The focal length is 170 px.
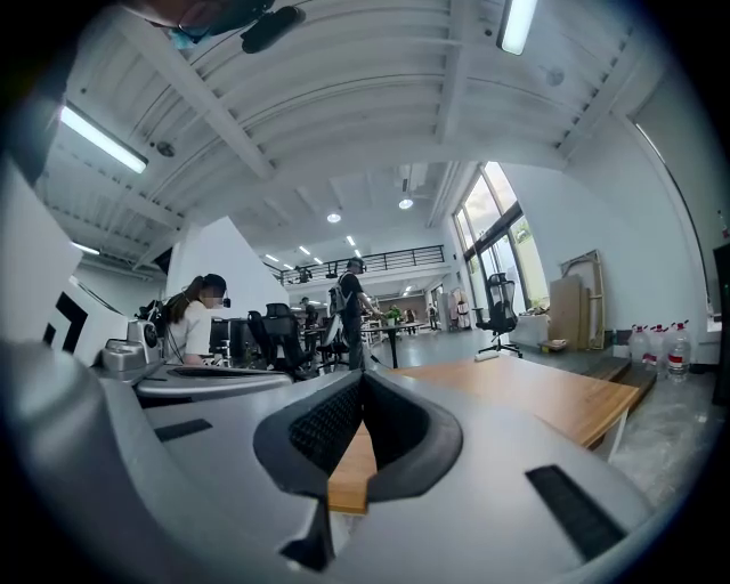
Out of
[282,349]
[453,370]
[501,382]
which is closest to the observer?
[501,382]

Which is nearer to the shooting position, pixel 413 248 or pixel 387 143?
pixel 387 143

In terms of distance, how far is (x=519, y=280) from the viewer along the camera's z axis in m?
2.927

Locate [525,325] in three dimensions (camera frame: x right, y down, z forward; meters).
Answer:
(2.552, 0.594, 2.147)

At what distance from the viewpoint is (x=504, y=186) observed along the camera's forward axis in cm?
275.5

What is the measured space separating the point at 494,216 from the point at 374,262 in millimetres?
3990

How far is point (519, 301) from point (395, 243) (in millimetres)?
4360

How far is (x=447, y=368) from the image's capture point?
980mm

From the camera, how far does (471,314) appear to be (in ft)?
15.041

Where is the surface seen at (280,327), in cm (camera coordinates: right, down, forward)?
(-101.6, 46.3, 188.1)

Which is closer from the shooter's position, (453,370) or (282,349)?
(453,370)

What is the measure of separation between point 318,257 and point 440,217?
16.193ft

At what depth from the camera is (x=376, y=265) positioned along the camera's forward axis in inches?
241.02

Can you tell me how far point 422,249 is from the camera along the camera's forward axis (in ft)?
19.704

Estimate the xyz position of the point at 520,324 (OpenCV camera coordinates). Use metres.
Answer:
(2.572, 0.597, 2.266)

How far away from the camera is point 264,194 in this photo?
63.97 inches

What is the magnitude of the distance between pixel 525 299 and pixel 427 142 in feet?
11.258

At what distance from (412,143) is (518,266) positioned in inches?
127.62

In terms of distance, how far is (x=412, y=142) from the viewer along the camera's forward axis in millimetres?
1374

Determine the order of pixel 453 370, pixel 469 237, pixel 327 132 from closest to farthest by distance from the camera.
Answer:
pixel 453 370 < pixel 327 132 < pixel 469 237

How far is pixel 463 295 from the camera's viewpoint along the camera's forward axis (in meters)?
4.783

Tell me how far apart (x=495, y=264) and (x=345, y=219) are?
16.429 ft

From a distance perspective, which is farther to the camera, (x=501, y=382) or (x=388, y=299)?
(x=388, y=299)
